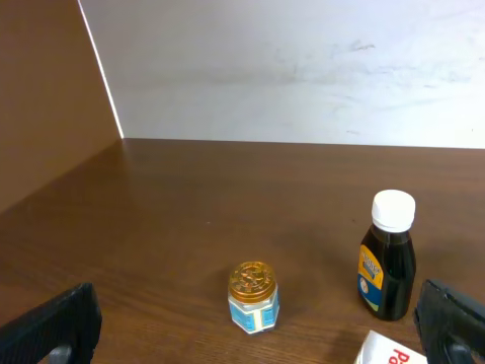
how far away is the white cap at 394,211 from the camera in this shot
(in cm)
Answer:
~24.3 cm.
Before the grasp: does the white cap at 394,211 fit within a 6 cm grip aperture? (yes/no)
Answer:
Yes.
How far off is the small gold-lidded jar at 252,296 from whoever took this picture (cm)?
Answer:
~26.0 cm.
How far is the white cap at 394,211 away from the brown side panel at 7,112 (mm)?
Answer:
~595 mm.
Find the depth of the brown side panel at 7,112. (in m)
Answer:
~0.524 m.
